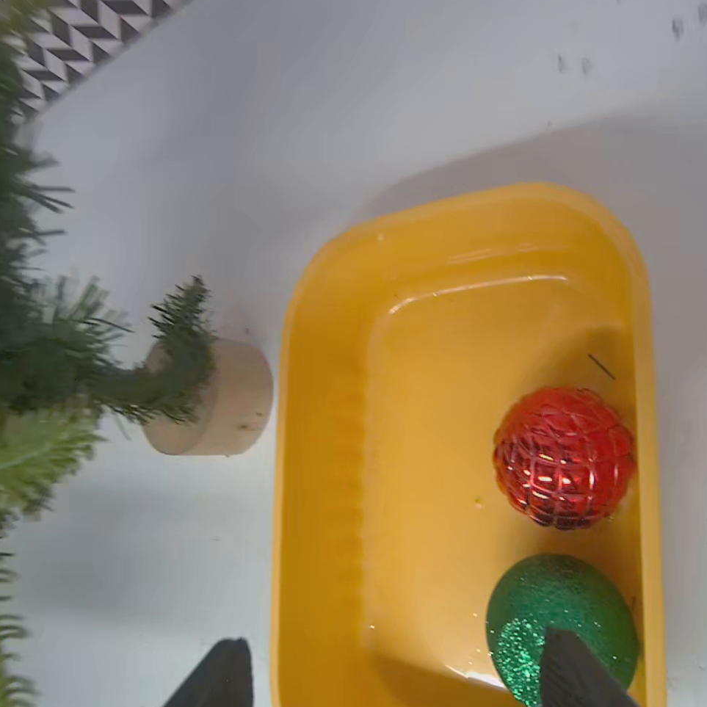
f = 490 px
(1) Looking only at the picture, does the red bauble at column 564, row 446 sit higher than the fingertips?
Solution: yes
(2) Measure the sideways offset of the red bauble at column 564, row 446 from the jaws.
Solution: right by 0.078 m
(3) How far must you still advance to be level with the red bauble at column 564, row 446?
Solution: ~0.096 m
